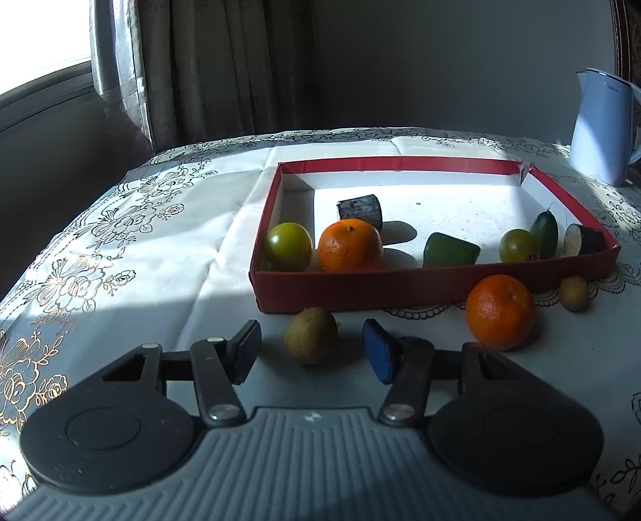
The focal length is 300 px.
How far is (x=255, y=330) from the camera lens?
134 mm

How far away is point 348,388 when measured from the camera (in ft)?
0.458

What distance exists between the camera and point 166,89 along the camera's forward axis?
55.9 centimetres

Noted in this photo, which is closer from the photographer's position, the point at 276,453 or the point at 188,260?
the point at 276,453

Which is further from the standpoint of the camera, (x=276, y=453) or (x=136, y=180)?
(x=136, y=180)

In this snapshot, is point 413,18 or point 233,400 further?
point 413,18

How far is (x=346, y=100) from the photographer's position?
1.169 metres

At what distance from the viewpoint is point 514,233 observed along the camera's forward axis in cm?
18.7

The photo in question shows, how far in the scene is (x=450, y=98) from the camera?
3.409ft

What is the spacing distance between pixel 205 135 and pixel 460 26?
110.6cm

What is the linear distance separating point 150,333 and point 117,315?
0.133 ft

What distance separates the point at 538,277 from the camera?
0.530 ft

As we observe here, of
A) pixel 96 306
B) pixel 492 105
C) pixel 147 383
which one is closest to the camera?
pixel 147 383

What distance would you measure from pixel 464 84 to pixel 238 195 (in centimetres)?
116.5

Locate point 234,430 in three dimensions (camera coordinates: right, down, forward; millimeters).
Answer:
(-17, 37, 54)

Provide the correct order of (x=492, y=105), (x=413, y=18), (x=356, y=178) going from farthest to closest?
(x=492, y=105) > (x=413, y=18) > (x=356, y=178)

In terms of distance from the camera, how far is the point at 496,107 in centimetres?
99.4

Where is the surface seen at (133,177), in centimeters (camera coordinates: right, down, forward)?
(-32.5, -13.8, 45.9)

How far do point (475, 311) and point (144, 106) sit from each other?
2.336ft

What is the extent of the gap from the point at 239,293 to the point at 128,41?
2.209 ft

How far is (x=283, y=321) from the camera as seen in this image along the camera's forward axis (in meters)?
0.181

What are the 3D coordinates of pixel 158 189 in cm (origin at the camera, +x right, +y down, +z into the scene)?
(-22.5, -9.4, 38.8)

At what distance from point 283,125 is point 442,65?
0.713m
